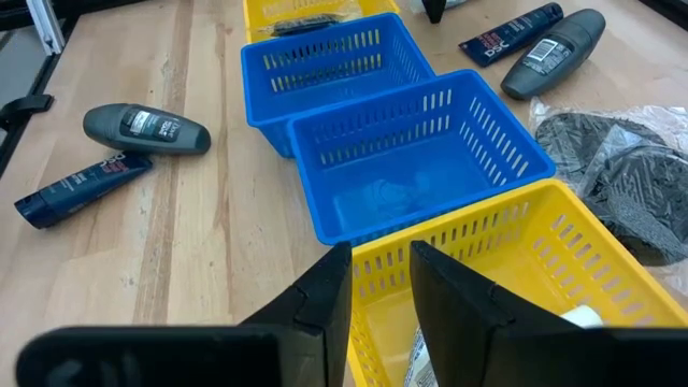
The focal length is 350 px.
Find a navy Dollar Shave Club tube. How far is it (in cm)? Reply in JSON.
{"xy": [48, 205], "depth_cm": 28.7}
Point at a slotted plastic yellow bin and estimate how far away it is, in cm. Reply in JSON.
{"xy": [527, 237], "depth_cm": 23.2}
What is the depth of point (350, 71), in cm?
36.3
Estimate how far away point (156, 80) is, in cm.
41.6
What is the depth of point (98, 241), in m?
0.29
